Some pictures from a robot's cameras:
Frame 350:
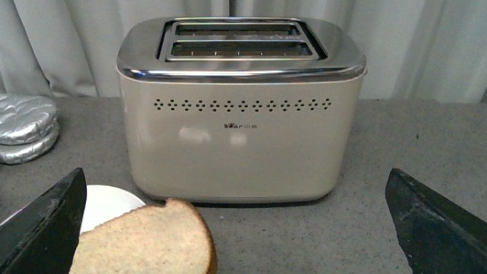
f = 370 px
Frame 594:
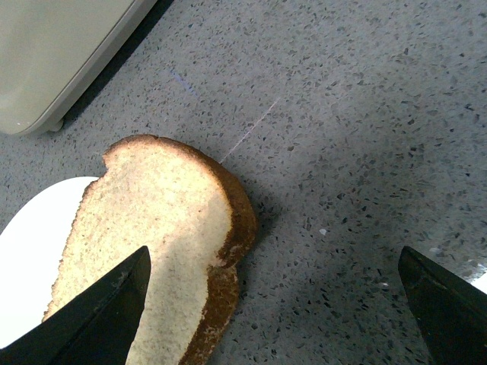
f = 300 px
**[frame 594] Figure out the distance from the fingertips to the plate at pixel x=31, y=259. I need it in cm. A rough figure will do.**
Distance from the fingertips to the plate at pixel x=31, y=259: 19 centimetres.

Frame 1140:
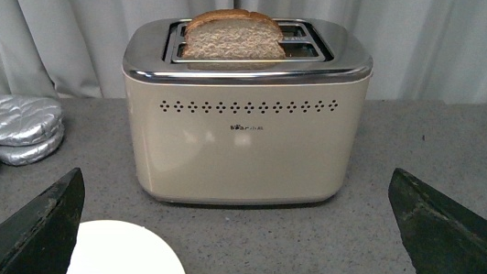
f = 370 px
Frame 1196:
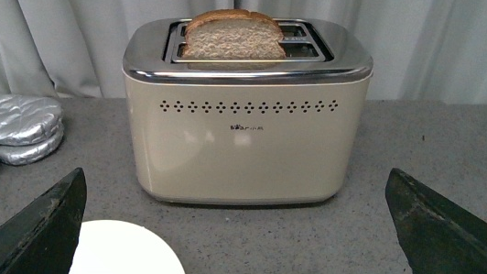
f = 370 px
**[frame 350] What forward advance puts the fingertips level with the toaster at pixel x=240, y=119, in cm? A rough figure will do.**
The fingertips would come level with the toaster at pixel x=240, y=119 after a forward move of 22 centimetres.

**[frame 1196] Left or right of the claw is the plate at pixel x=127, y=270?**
To grasp the plate at pixel x=127, y=270, the jaws have to slide left.

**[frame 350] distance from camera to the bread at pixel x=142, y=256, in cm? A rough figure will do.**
The camera sees the bread at pixel x=142, y=256 at a depth of 29 centimetres.

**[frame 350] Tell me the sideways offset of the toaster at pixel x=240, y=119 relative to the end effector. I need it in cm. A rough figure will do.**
The lateral shift required before the jaws line up with the toaster at pixel x=240, y=119 is 3 centimetres to the right.

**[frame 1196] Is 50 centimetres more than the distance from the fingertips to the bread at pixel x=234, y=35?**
yes

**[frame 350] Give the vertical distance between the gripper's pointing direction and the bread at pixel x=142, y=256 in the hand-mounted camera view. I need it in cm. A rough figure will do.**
The gripper's vertical error to the bread at pixel x=142, y=256, expressed in its own frame, is 18 centimetres down.

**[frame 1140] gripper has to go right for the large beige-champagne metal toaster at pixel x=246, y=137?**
yes

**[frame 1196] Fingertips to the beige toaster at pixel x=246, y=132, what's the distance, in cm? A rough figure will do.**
The gap from the gripper tips to the beige toaster at pixel x=246, y=132 is around 27 centimetres.

